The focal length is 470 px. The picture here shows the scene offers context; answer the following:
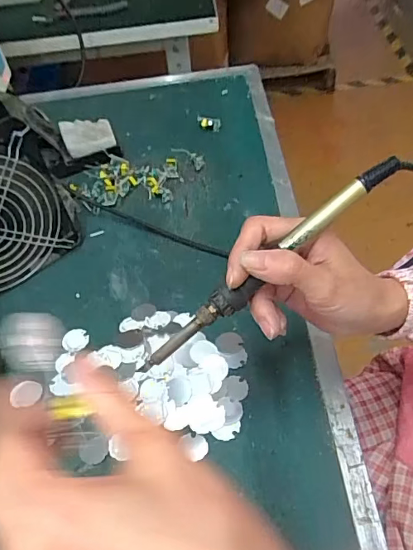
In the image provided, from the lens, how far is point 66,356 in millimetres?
427

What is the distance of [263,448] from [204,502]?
0.212m

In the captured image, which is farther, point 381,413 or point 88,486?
point 381,413

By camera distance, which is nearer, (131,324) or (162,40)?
(131,324)

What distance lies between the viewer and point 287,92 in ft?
6.584

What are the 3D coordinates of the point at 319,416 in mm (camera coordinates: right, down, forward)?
(93, 118, 367)

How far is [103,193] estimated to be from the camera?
0.560m

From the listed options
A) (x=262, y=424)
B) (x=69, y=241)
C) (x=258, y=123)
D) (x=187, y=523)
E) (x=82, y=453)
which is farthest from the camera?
(x=258, y=123)

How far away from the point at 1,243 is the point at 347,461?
363 mm

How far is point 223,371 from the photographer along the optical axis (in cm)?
40.0

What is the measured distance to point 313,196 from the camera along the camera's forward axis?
5.529ft

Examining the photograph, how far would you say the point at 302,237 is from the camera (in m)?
0.295

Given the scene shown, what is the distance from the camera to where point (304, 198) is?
1.675 meters

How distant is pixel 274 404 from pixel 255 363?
0.042m

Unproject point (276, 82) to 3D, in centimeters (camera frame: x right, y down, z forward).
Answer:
(28.3, -74.4, 200.0)

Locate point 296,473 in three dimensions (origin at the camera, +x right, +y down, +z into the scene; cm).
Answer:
(6.9, 15.3, 33.4)

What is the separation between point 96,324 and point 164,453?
29.8 centimetres

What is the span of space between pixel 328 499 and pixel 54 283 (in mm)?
335

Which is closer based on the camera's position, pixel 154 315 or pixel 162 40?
pixel 154 315

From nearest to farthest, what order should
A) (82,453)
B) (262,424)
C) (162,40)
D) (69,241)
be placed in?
1. (82,453)
2. (262,424)
3. (69,241)
4. (162,40)

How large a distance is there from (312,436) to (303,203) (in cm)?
138.3

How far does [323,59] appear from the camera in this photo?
209.7 cm

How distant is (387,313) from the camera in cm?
32.2
